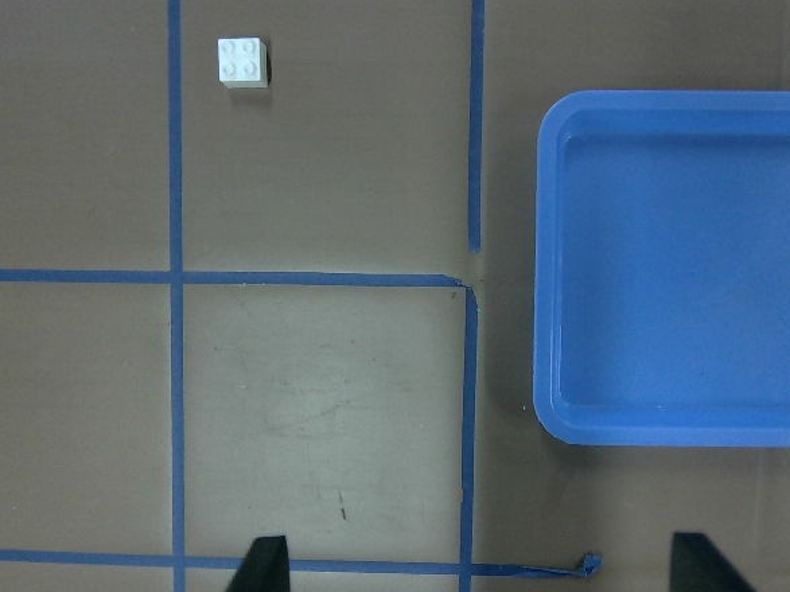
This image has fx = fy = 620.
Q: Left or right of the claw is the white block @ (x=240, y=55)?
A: Left.
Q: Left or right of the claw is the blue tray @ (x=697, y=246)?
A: Right.
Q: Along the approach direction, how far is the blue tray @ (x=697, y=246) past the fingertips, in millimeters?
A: Roughly 347 mm.
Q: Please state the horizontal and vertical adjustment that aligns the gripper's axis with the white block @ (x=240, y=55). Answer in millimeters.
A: Left 164 mm / up 221 mm.
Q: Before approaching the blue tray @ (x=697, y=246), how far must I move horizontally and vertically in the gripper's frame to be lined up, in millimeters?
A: Right 194 mm / up 75 mm.
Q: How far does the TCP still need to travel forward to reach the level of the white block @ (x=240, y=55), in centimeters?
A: Roughly 34.5 cm.
